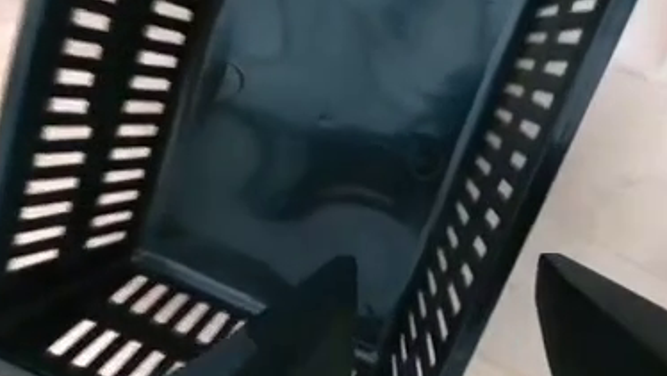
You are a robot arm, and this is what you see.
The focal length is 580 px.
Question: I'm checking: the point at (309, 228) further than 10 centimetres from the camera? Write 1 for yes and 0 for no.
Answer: 1

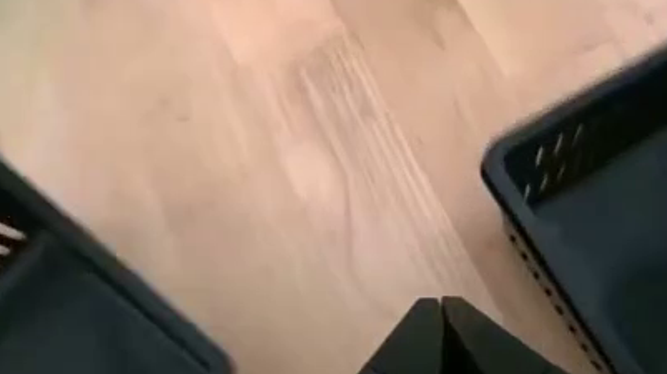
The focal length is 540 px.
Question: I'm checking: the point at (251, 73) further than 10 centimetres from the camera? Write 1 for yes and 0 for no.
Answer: 1

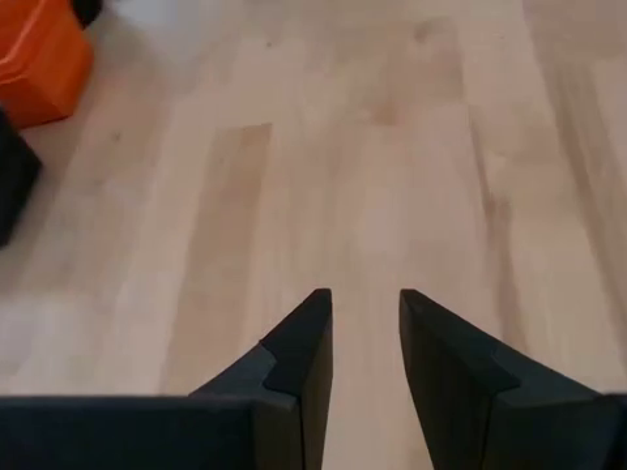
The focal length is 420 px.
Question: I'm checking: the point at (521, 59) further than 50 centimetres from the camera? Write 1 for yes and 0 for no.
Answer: 0

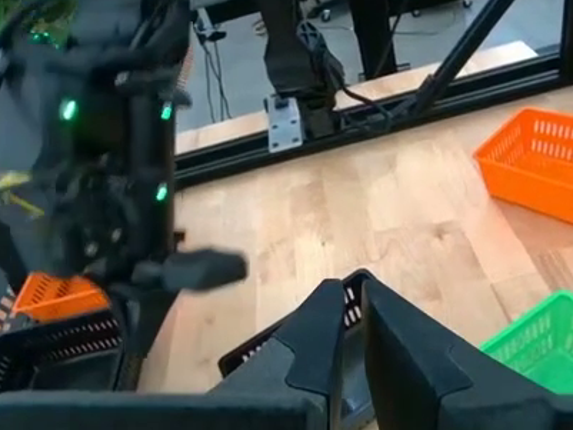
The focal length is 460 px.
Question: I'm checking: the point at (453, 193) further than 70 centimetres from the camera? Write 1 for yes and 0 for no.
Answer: 0

